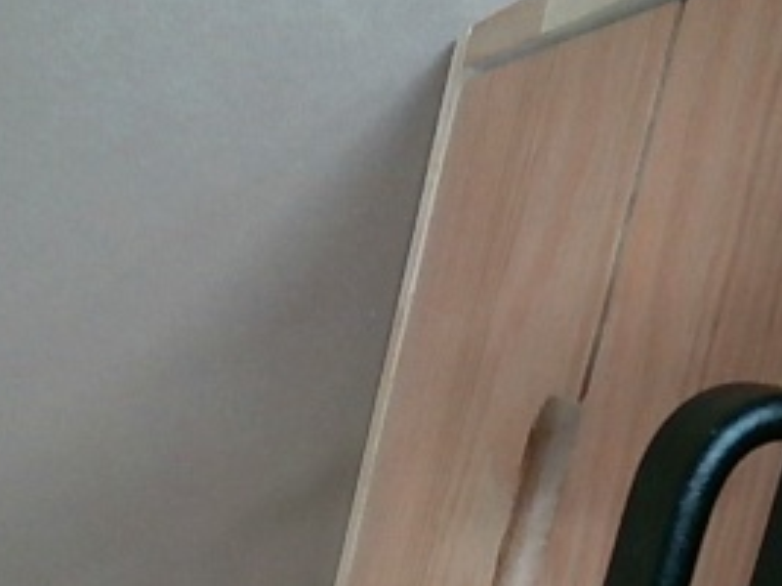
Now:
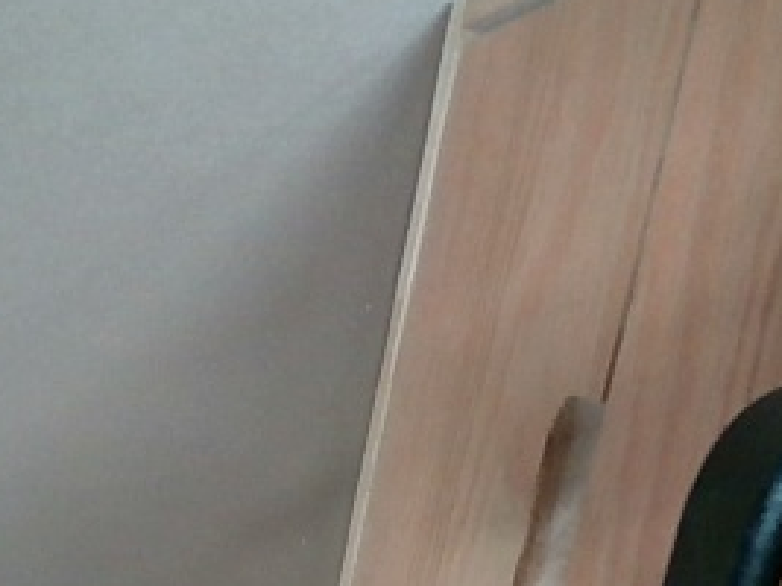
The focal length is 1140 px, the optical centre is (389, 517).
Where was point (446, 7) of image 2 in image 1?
[450, 45]
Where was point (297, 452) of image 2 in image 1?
[304, 444]
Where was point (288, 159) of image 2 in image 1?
[304, 178]
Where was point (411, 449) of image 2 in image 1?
[409, 443]
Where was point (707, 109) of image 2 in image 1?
[670, 158]
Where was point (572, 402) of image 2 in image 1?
[552, 402]
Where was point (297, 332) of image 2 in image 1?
[307, 335]
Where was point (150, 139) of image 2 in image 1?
[181, 157]
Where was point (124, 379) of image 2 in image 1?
[150, 373]
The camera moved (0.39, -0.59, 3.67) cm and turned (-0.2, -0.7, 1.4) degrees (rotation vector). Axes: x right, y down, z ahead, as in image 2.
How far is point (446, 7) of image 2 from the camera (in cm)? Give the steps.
Match in image 1: (450, 45)
Lens distortion: small
Corrected for the turn = (450, 45) rotated by (0.2, 0.7, -1.4) degrees = (452, 38)
Disparity in y = 38 − 7 = 31 px
Pixels from centre = 38 − 517 = -479 px
Depth = (focal length × move down − pixels from centre × move ahead) ÷ disparity = (1140 × (-0.59) − (-479) × 3.67) ÷ 31 = (-672.6 − (-1757.93)) ÷ 31 = 1085.33 ÷ 31 = 35.0 cm
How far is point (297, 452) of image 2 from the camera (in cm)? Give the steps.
Match in image 1: (304, 444)
Lens distortion: small
Corrected for the turn = (304, 444) rotated by (0.2, 0.7, -1.4) degrees = (316, 442)
Disparity in x = 316 − 297 = 19 px
Pixels from centre = 316 − 389 = -73 px
Depth = (focal length × move right − pixels from centre × move ahead) ÷ disparity = (1140 × 0.39 − (-73) × 3.67) ÷ 19 = (444.6 − (-267.91)) ÷ 19 = 712.51 ÷ 19 = 37.5 cm
